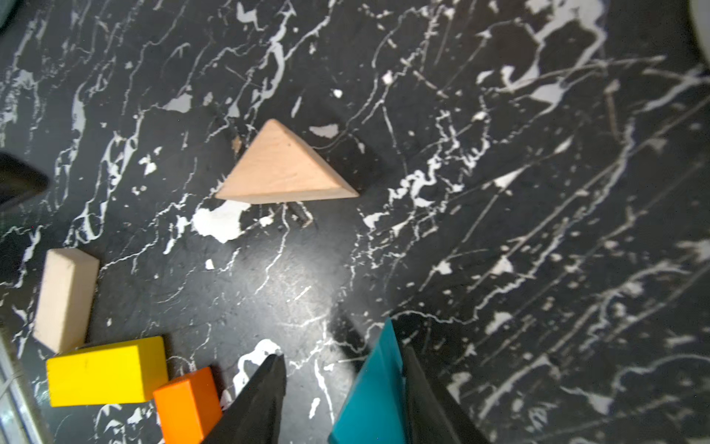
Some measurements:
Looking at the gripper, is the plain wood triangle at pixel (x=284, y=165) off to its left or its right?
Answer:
Left.
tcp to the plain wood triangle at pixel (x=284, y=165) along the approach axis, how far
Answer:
Around 3.3 cm.
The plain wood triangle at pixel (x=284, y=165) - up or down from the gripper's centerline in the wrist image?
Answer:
Up.
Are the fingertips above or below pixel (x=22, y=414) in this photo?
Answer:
Above.
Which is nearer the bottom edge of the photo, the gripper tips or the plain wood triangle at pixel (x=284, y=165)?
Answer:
The gripper tips.
